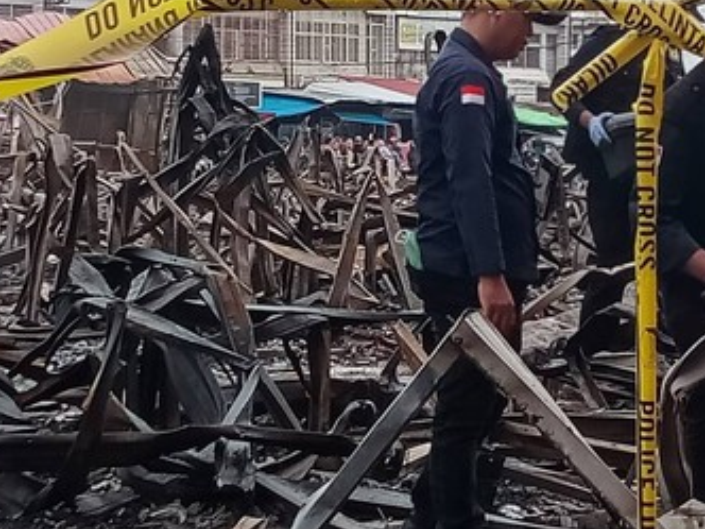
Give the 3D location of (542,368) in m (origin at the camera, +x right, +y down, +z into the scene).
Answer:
(0.78, 0.43, 5.97)

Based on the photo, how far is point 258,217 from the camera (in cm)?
840

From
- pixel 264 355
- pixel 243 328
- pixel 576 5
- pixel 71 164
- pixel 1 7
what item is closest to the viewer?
pixel 576 5

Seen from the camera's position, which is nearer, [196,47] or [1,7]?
[196,47]

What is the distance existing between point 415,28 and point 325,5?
49259mm

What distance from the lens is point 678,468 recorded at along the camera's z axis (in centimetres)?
328

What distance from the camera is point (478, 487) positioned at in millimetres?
4585

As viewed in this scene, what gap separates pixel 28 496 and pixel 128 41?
2.33 metres

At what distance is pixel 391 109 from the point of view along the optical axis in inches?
1546

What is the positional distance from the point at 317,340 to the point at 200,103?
3.91m

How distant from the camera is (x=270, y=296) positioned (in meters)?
7.87

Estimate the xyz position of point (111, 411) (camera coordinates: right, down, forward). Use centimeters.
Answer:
(-74, 45, 461)

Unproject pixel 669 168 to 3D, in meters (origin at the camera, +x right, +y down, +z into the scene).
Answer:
(0.92, -0.28, 4.19)

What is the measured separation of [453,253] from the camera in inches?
157

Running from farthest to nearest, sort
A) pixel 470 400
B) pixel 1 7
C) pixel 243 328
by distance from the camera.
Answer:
1. pixel 1 7
2. pixel 243 328
3. pixel 470 400

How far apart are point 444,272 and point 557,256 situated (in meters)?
6.12

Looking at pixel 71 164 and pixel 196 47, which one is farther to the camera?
pixel 71 164

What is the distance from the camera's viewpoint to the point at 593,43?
18.6 feet

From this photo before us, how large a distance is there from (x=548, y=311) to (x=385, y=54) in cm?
4289

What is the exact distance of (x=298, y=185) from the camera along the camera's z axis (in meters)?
8.73

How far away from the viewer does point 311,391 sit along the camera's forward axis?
5.18m

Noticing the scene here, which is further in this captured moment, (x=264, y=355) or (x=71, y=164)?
(x=71, y=164)

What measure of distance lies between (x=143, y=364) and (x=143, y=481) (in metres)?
0.55
